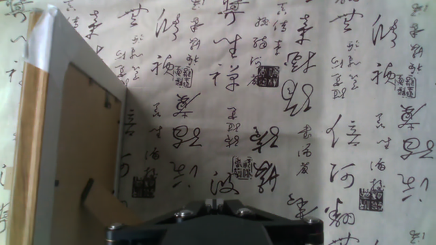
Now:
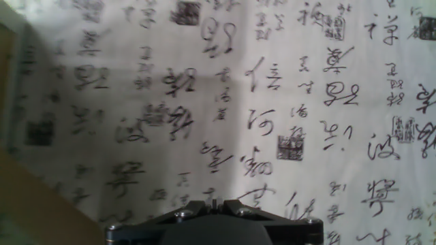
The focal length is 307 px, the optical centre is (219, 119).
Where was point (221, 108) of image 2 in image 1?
[303, 162]
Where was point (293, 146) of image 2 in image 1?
[374, 198]
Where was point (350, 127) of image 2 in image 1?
[426, 179]
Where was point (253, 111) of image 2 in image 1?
[334, 165]
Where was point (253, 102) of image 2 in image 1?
[333, 157]
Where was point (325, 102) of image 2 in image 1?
[401, 156]
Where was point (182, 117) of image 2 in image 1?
[268, 171]
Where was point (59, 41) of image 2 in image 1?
[156, 104]
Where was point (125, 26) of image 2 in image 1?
[214, 90]
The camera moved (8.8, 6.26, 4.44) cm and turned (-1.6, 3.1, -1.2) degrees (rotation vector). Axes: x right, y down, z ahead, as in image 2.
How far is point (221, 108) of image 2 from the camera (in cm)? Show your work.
Same point in image 1: (303, 162)
Lens distortion: small
With the camera's turn undone = (303, 162) rotated by (1.6, -3.1, 1.2) degrees = (284, 154)
Shift in x = 284 − 221 = 63 px
Pixels from centre = 284 − 219 = 65 px
Depth = (focal length × move right − pixels from centre × move ahead) / shift = (307 × 8.8 − 65 × 4.44) / 63 = (2701.6 − 288.6) / 63 = 2413 / 63 = 38.3 cm
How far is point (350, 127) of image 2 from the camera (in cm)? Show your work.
Same point in image 1: (426, 179)
Lens distortion: small
With the camera's turn undone = (426, 179) rotated by (1.6, -3.1, 1.2) degrees = (401, 172)
Shift in x = 401 − 350 = 51 px
Pixels from centre = 401 − 219 = 182 px
Depth = (focal length × move right − pixels from centre × move ahead) / shift = (307 × 8.8 − 182 × 4.44) / 51 = (2701.6 − 808.08) / 51 = 1893.52 / 51 = 37.1 cm
